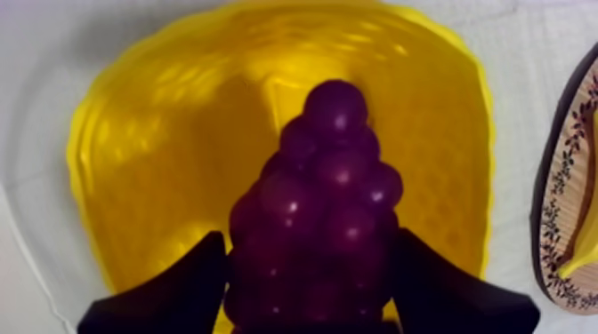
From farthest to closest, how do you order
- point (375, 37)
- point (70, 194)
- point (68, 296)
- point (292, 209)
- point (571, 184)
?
1. point (68, 296)
2. point (70, 194)
3. point (571, 184)
4. point (375, 37)
5. point (292, 209)

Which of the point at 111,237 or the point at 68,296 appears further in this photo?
the point at 68,296

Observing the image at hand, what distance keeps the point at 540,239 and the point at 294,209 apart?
10.15 inches

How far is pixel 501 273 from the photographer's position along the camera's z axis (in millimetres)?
271

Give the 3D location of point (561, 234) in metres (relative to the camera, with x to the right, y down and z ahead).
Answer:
(0.244, 0.061, 0.247)

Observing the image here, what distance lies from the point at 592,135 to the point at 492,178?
20.1 centimetres

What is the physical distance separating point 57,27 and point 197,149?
17.5 cm

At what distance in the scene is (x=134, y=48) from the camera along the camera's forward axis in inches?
4.83

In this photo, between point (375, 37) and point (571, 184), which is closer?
point (375, 37)

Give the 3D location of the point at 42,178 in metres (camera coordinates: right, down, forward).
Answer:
(-0.248, 0.008, 0.264)

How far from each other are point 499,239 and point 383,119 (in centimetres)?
15.9

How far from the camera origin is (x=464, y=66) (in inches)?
4.85

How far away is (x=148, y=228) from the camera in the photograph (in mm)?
193

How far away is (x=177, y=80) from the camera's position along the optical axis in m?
0.190

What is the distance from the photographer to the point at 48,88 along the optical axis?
0.240m

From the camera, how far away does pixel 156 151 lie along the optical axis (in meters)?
0.204

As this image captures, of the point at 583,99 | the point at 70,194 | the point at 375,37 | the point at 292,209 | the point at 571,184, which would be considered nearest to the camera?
the point at 292,209

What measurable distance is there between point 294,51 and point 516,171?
200 mm

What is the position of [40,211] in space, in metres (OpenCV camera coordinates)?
(-0.262, 0.043, 0.275)

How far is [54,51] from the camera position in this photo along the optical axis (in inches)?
9.08

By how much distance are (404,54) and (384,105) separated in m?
0.059

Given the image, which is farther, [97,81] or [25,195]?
[25,195]

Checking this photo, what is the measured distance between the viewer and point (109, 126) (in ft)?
0.514
